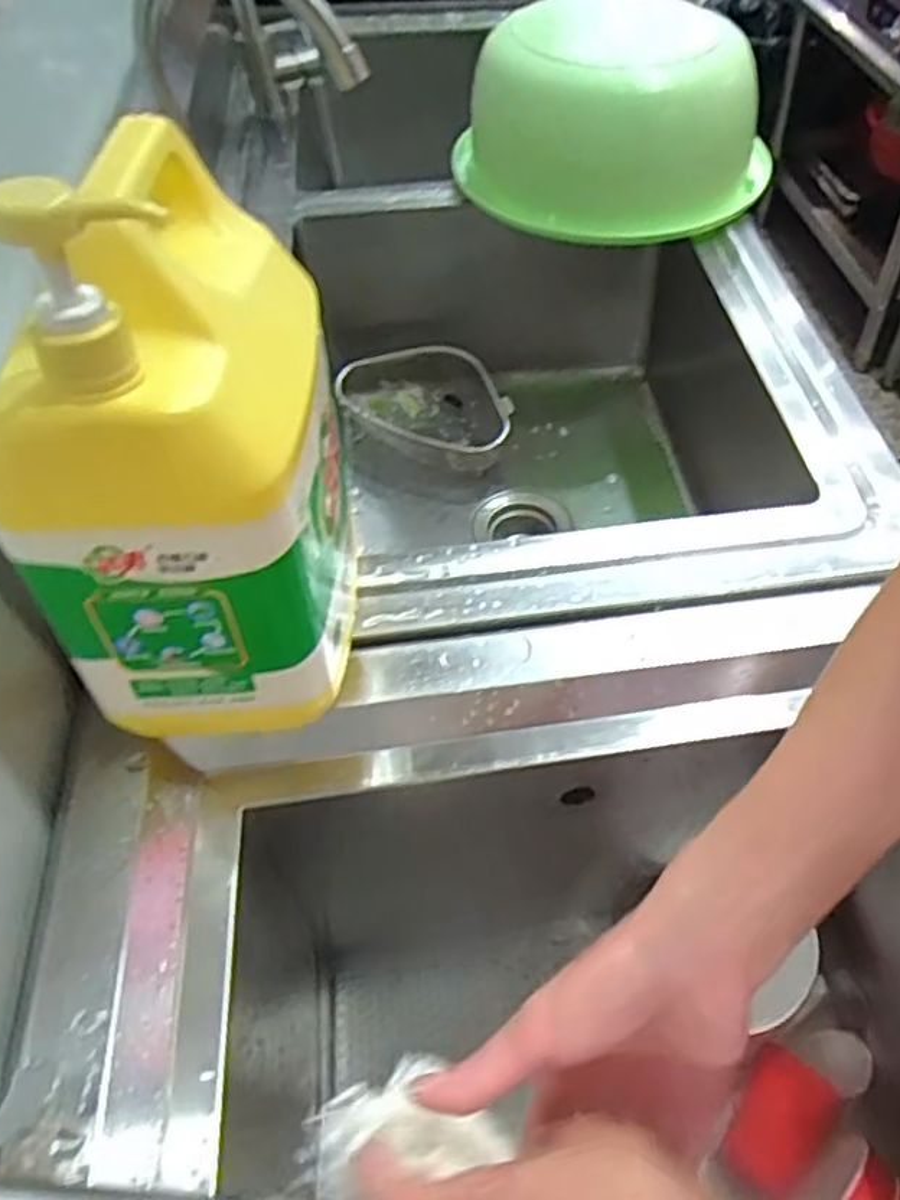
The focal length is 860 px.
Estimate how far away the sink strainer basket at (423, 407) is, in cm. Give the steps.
Edges: (339, 372), (513, 415)
True size ≈ 21.6 cm
Size in the image = √((513 − 339)² + (415 − 372)²) = 179 px
Distance from the camera = focal length × true size / size in the image = 860 × 21.6 / 179 = 103.8 cm
